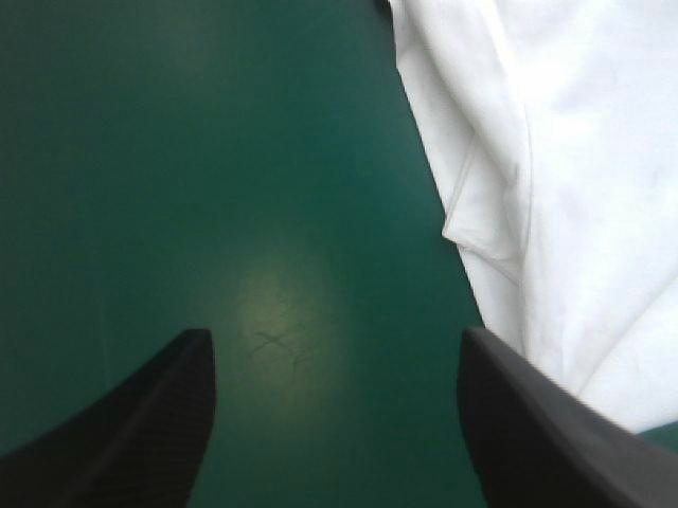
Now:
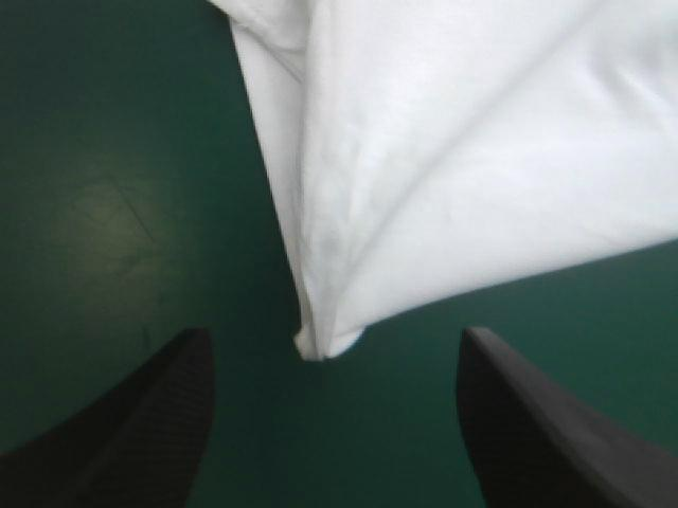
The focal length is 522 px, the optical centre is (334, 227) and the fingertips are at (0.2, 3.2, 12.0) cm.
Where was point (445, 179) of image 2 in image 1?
[636, 340]
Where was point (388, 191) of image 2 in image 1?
[589, 355]
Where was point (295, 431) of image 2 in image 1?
out of view
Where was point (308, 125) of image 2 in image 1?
[529, 321]
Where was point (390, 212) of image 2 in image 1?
[592, 369]
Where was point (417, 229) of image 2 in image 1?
[614, 379]
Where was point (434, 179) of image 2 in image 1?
[627, 341]
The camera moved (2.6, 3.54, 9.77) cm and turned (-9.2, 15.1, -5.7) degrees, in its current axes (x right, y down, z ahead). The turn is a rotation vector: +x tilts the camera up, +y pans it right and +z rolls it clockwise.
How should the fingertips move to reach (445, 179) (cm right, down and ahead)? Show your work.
In image 1: (636, 340)
Lens distortion: small
With the camera's turn undone = (636, 340) rotated by (9.2, -15.1, 5.7) degrees = (462, 267)
Shift in y = 267 - 179 = 88 px
Pixels from centre = 267 - 227 = 40 px
Depth = (focal length * move down - pixels from centre * move ahead) / shift = (522 * 3.54 - 40 * 9.77) / 88 = (1847.88 - 390.8) / 88 = 1457.08 / 88 = 16.6 cm
Right of the camera = (x - centre x) * depth / focal length = (445 - 334) * 16.6 / 522 = 3.5 cm
Down from the camera = (y - centre y) * depth / focal length = (179 - 227) * 16.6 / 522 = -1.5 cm
From the fingertips = (right, down, depth) - fingertips = (3.5, -1.5, 16.6) - (0.2, 3.2, 12.0) = (3.3, -4.7, 4.6) cm
Between the fingers? no
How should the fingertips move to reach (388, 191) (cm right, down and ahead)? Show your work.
In image 1: (589, 355)
Lens distortion: small
With the camera's turn undone = (589, 355) rotated by (9.2, -15.1, 5.7) degrees = (422, 277)
Shift in y = 277 - 191 = 86 px
Pixels from centre = 277 - 227 = 50 px
Depth = (focal length * move down - pixels from centre * move ahead) / shift = (522 * 3.54 - 50 * 9.77) / 86 = (1847.88 - 488.5) / 86 = 1359.38 / 86 = 15.8 cm
Right of the camera = (x - centre x) * depth / focal length = (388 - 334) * 15.8 / 522 = 1.6 cm
Down from the camera = (y - centre y) * depth / focal length = (191 - 227) * 15.8 / 522 = -1.1 cm
From the fingertips = (right, down, depth) - fingertips = (1.6, -1.1, 15.8) - (0.2, 3.2, 12.0) = (1.4, -4.3, 3.8) cm
Between the fingers? no
